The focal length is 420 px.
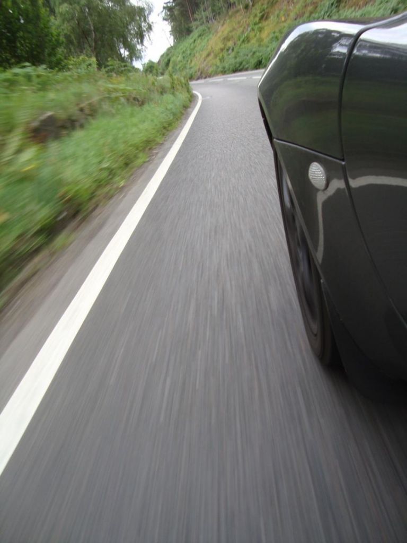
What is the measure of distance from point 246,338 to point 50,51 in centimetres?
1609

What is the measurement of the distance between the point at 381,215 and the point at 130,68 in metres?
18.2

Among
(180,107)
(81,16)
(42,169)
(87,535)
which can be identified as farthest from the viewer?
(81,16)

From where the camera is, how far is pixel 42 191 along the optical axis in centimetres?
430

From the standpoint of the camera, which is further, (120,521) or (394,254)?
(120,521)

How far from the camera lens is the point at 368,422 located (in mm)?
1479

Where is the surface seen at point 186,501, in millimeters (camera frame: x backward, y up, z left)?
(-1334, -738, 55)

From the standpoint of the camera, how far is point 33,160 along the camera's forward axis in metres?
5.29

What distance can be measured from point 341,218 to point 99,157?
5647mm

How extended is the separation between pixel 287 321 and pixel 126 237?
2118 millimetres

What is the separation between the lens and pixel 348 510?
3.98 feet

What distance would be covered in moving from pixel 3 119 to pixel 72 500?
6.23 m

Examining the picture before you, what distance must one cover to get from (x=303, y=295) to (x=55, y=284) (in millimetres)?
2020

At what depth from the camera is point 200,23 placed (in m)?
66.3

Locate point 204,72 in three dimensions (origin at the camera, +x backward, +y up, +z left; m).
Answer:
(-50.88, 24.38, -0.10)

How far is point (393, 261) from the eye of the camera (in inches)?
39.2

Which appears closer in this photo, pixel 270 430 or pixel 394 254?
pixel 394 254

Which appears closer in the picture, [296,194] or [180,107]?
[296,194]

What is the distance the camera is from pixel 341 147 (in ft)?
3.59

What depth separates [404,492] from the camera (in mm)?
1232

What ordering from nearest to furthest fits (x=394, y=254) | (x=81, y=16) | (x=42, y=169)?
(x=394, y=254) → (x=42, y=169) → (x=81, y=16)

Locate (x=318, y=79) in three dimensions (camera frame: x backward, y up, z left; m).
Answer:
(-1.23, 0.57, -0.34)

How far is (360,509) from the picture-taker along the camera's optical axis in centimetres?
120
